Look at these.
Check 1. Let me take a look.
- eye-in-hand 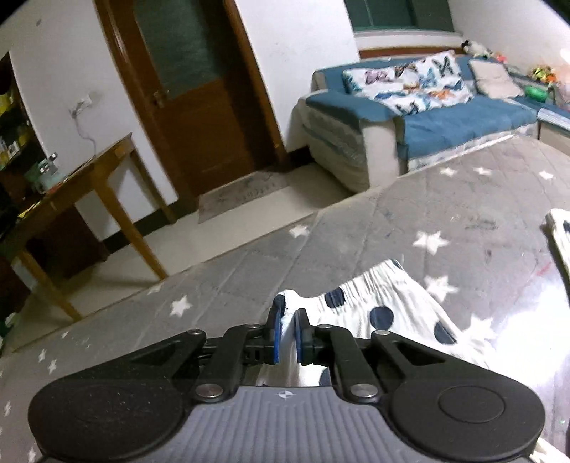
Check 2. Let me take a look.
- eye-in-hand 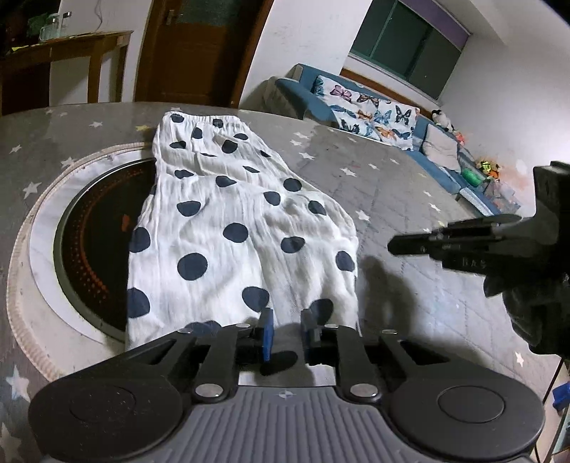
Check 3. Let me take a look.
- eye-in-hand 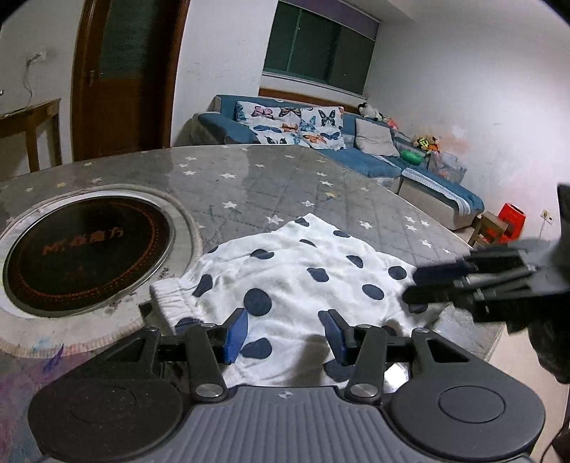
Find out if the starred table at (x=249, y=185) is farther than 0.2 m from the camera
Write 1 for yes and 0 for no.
1
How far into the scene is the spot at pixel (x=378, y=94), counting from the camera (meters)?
I'd say 3.07 m.
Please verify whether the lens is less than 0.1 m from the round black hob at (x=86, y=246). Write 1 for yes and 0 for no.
0
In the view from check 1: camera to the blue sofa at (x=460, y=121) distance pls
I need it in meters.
Approximately 1.23 m.
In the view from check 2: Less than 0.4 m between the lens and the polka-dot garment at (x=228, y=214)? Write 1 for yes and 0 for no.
1
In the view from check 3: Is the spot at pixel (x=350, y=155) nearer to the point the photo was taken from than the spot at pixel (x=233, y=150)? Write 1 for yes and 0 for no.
0
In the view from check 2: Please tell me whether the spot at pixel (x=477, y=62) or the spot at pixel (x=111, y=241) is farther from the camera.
That would be the spot at pixel (x=477, y=62).
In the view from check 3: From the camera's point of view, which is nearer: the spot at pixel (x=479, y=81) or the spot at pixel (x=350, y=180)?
The spot at pixel (x=350, y=180) is closest.
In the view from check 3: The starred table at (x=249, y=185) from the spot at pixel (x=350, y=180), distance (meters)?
0.25 m
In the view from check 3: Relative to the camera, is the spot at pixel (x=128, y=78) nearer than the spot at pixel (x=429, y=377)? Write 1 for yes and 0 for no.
0
